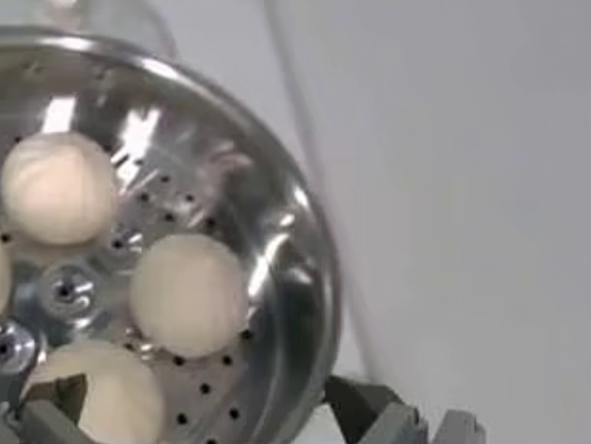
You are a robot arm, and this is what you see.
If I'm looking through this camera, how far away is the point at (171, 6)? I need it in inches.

The camera is 31.7 inches from the point at (171, 6).

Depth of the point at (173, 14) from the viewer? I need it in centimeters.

I'd say 79.7 centimeters.

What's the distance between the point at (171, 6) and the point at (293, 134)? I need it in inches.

Close to 9.4 inches.

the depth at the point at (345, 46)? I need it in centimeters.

The camera is 72.6 centimeters from the point at (345, 46).

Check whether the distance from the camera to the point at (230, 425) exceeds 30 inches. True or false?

false

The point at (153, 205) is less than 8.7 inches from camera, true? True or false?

false

